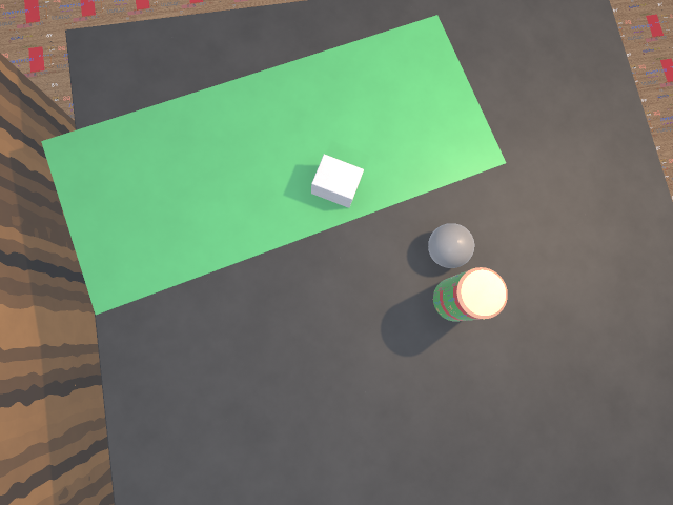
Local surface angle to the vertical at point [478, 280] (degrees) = 90
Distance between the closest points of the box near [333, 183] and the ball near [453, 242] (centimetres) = 12.8
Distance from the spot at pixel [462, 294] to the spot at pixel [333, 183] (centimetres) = 24.0
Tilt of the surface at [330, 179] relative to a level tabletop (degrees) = 0
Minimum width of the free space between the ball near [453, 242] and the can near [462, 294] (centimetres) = 1.2
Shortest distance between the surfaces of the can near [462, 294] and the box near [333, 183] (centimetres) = 17.9
